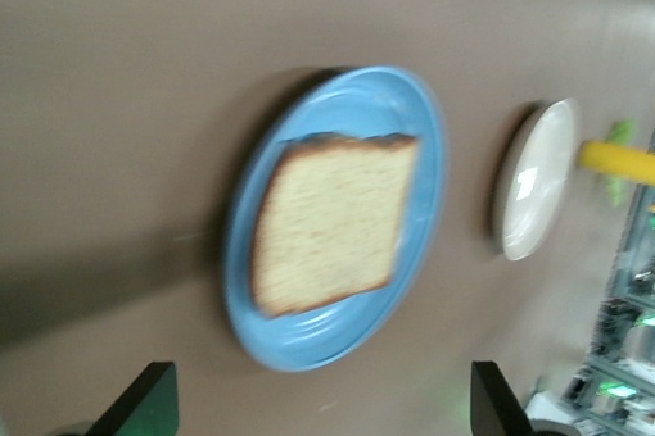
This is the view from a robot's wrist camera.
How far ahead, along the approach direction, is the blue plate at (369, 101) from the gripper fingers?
approx. 16.5 centimetres
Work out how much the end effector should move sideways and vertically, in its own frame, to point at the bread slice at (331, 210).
left: 0.5 centimetres; up: 3.4 centimetres
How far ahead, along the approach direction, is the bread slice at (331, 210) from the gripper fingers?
approx. 13.9 centimetres
